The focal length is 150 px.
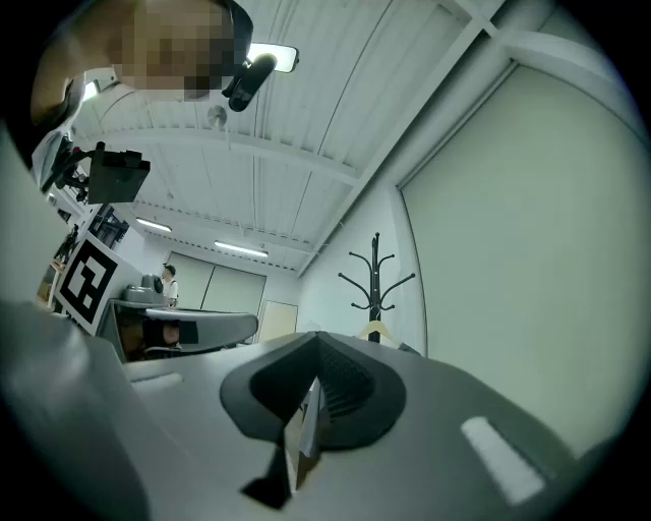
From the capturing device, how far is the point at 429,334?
82.8cm

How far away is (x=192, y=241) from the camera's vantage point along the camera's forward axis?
380.5cm

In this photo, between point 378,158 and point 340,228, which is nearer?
point 378,158

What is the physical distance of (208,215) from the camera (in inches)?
104.74

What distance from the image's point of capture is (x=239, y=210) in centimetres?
251.5

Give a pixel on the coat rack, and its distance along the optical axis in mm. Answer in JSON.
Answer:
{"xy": [376, 281], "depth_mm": 813}

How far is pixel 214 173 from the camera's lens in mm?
1788

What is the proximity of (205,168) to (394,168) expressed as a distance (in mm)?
2451

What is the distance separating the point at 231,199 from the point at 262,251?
131.5 cm

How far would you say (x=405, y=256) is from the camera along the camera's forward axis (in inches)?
42.02

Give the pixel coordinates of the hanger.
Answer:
(376,328)

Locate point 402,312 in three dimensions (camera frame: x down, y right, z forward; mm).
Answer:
(344, 488, 881)

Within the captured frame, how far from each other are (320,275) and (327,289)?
0.524 meters

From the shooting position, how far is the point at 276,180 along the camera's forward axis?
1.935 meters

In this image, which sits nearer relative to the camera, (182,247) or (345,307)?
(345,307)

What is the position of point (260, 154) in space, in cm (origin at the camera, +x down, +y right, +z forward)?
(-111.2, -68.0, 138.9)

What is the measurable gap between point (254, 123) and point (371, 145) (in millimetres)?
1261

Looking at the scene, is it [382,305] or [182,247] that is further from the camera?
[182,247]

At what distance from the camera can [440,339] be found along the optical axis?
74.3 centimetres
